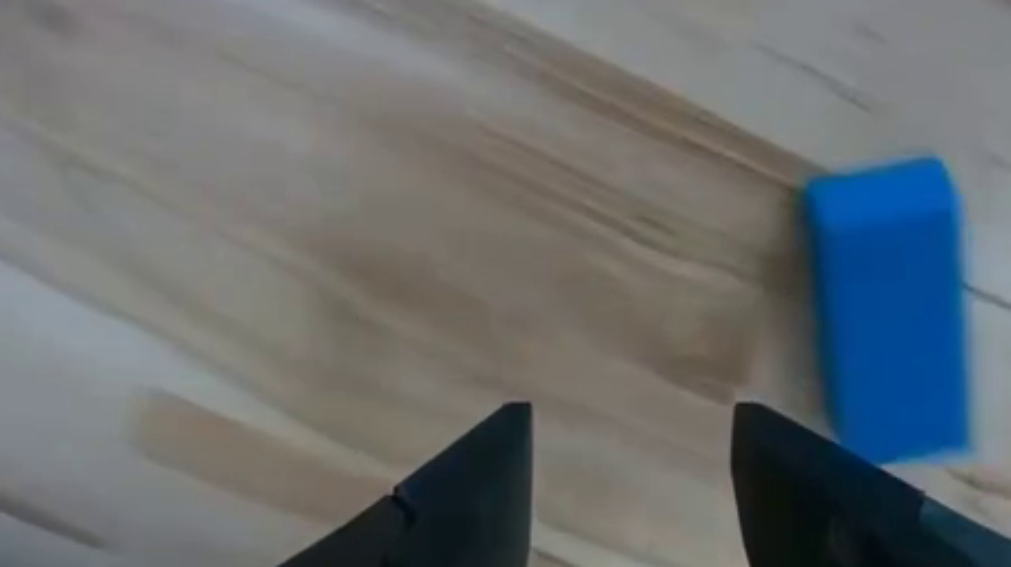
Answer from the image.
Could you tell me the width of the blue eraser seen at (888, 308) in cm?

Approximately 2.4 centimeters.

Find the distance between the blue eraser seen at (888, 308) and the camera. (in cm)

Approximately 12.0 centimeters.

